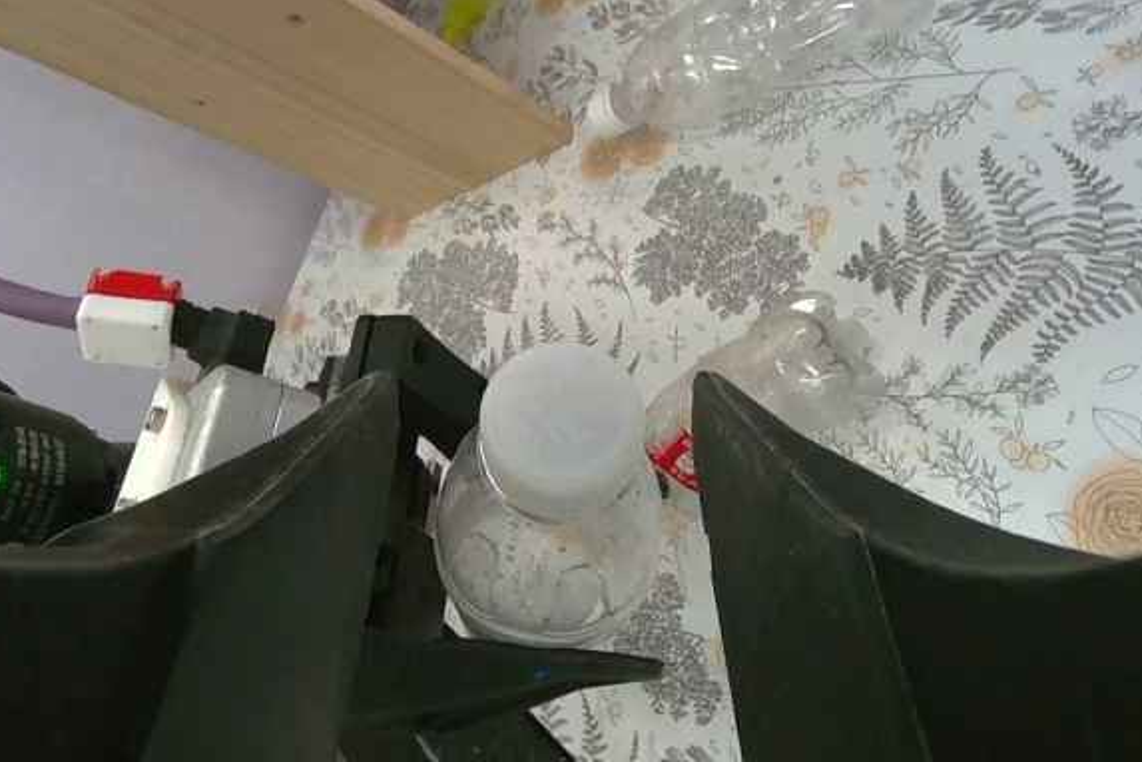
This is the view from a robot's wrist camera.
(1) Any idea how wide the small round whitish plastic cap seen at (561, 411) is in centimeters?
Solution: Maybe 3.1 centimetres.
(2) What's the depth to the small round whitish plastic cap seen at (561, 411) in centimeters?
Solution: The depth is 15.0 centimetres.
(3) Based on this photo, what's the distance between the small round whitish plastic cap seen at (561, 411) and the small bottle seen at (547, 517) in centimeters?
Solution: Roughly 2.3 centimetres in a straight line.
